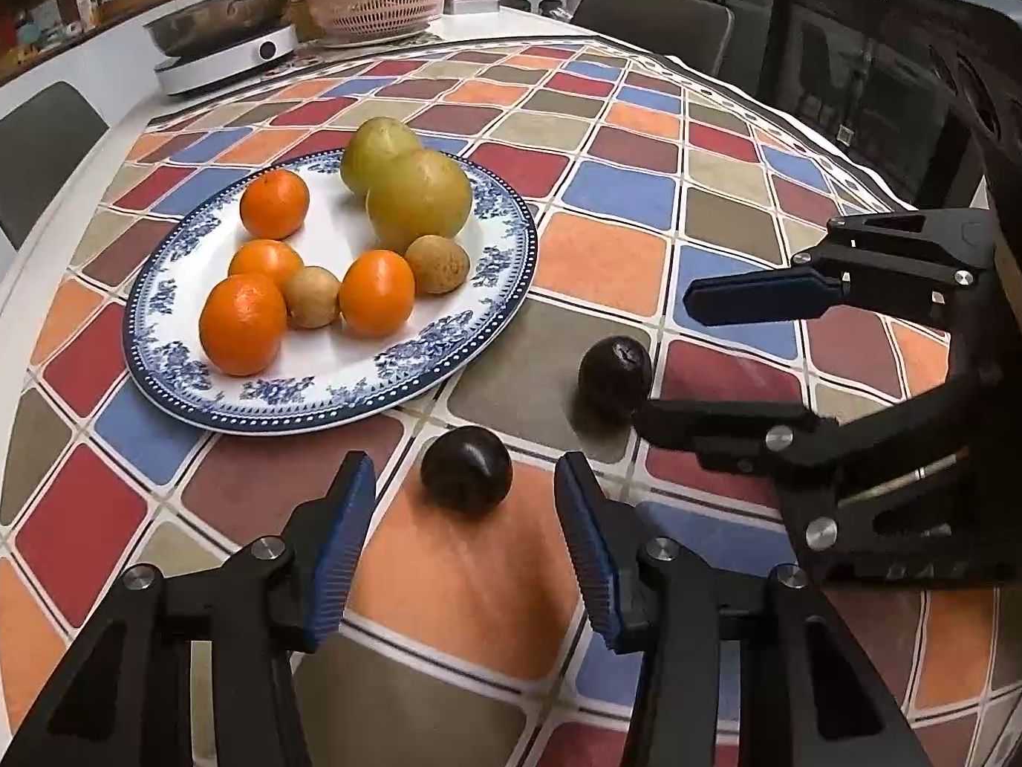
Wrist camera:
(1) Looking at the dark purple fruit at pixel column 467, row 464, how wide is it, in inches?
Solution: 1.0 inches
(2) Now determine: the dark purple fruit at pixel column 467, row 464 or the blue-and-white plate at pixel column 327, row 376, which is farther from the camera?
Solution: the blue-and-white plate
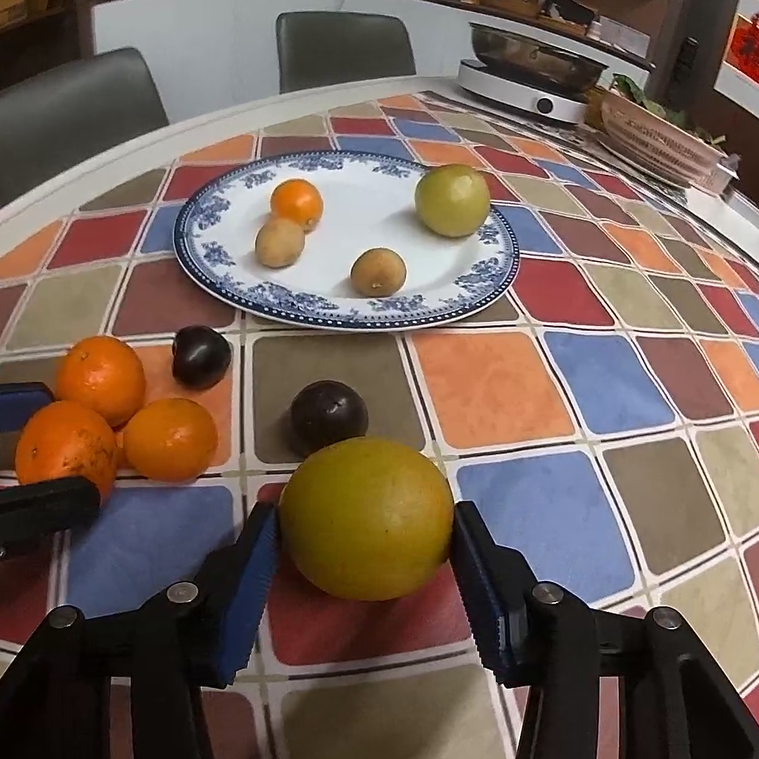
(3) Looking at the large yellow-green fruit at pixel column 367, row 509, how wide is it, in inches?
Solution: 1.8 inches
(4) Now determine: the plate at pixel column 455, row 278 or the large yellow-green fruit at pixel column 367, row 509, which is farther from the camera?
Solution: the plate
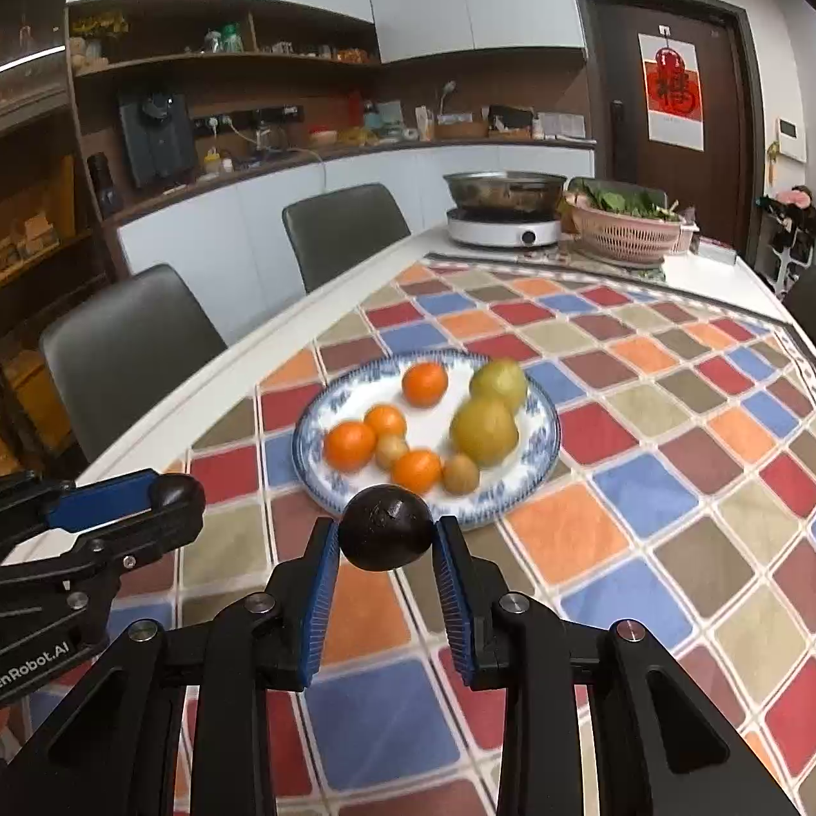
(5) Looking at the small orange at pixel column 424, row 383, how wide is it, in inches?
Solution: 1.6 inches
